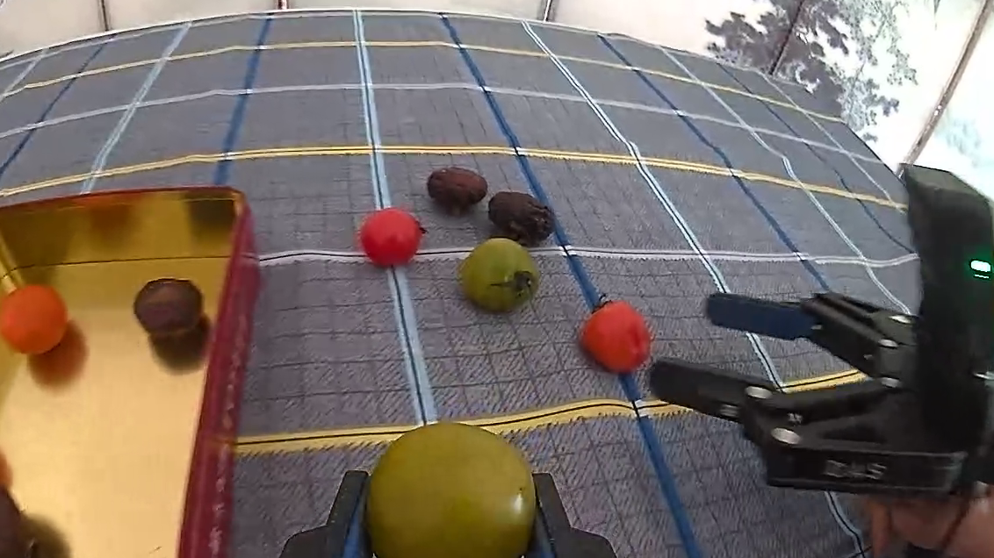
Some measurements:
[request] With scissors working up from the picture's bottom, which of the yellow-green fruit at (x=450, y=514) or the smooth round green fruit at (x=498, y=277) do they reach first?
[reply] the yellow-green fruit
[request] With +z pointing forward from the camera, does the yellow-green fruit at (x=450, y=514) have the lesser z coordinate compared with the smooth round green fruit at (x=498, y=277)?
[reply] yes
